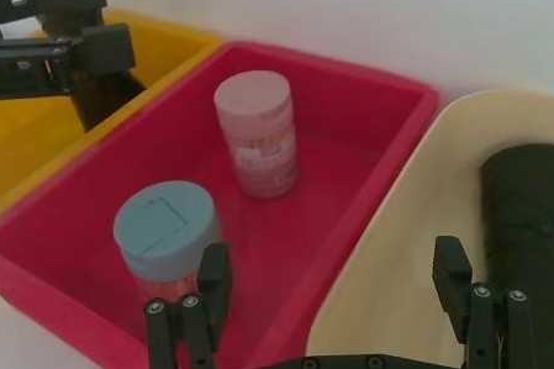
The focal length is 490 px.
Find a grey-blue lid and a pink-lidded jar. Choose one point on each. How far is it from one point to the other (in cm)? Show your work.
Grey-blue lid: at (167, 223), depth ≈ 23.4 cm
Pink-lidded jar: at (254, 99), depth ≈ 31.2 cm
Difference in the image plane ≈ 7.6 cm
Depth difference = 31.2 − 23.4 = 7.8 cm
Straight-line distance = √(difference in the image plane² + depth difference²) = √(7.6² + 7.8²) = 10.9 cm
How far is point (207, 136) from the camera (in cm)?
38.7
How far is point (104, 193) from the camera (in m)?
0.31
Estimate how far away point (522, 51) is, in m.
0.30
